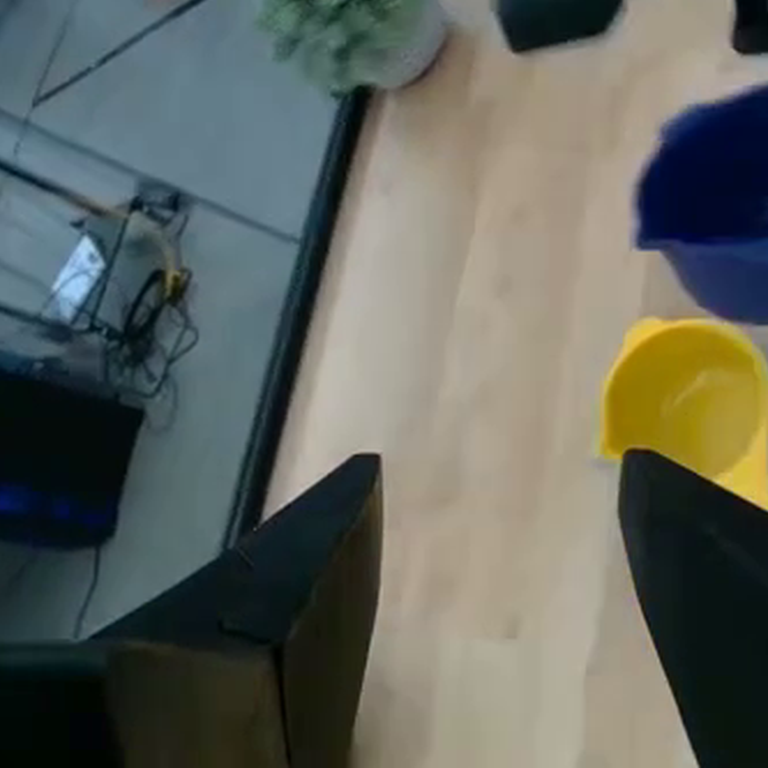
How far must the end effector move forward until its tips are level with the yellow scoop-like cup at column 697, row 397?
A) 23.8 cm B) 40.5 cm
A) 23.8 cm

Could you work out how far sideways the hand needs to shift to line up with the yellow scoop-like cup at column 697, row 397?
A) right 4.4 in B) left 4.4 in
A) right 4.4 in

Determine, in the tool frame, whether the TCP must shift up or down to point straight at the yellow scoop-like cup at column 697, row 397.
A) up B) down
B) down

